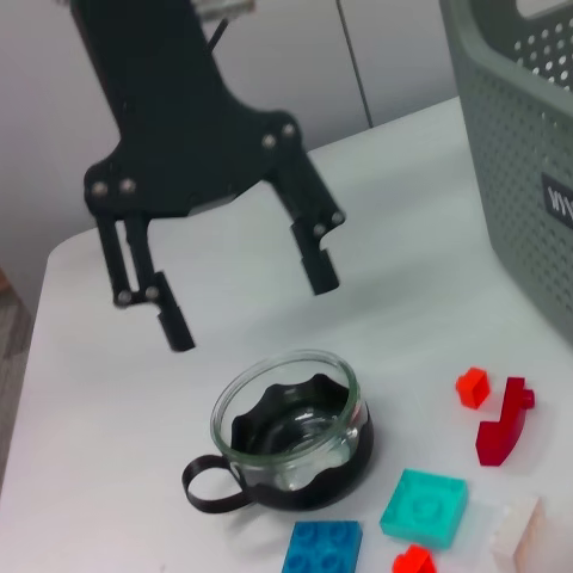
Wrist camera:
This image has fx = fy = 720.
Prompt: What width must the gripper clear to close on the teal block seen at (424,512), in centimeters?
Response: 3.3 cm

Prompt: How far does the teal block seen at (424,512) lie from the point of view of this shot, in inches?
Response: 13.0 in

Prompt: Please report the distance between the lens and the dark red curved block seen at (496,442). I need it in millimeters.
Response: 348 mm

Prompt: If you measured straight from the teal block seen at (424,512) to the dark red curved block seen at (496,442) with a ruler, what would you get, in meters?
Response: 0.048 m

